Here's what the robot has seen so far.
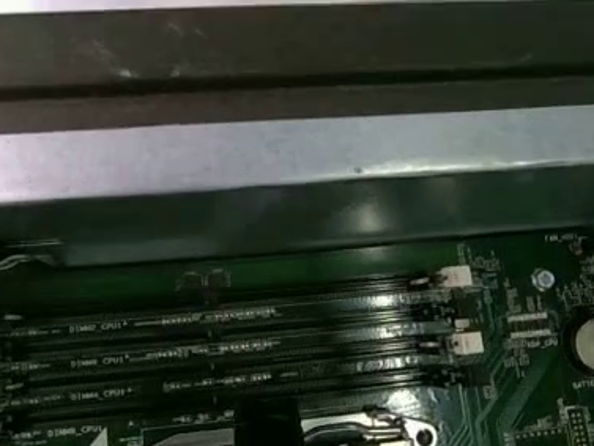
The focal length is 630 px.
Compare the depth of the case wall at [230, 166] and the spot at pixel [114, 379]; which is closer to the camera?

The case wall at [230, 166], it seems.

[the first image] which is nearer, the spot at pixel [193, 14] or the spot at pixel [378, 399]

Closer: the spot at pixel [193, 14]

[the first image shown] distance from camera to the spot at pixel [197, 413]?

Its depth is about 8 inches.

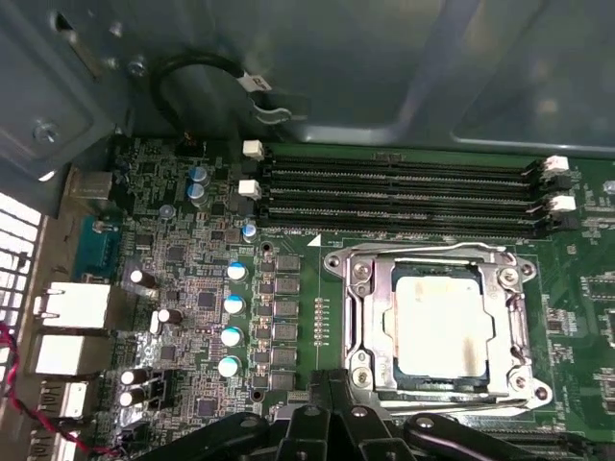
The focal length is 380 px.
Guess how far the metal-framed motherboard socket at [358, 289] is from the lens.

Around 7 inches.

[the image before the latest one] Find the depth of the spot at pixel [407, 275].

Roughly 9 inches.

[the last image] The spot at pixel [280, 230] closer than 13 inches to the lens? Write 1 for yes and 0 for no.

1

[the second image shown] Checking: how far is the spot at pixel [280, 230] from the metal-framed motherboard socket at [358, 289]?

2 inches

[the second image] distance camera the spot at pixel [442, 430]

About 4 inches.

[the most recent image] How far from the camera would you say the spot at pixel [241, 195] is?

7 inches or so.

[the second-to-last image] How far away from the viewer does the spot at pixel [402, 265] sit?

It's about 9 inches away.

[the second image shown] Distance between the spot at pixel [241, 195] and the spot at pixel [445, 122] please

Roughly 4 inches in a straight line.

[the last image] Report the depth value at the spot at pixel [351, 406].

Somewhere near 4 inches.

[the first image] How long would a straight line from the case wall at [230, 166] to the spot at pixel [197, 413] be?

That's roughly 6 inches.

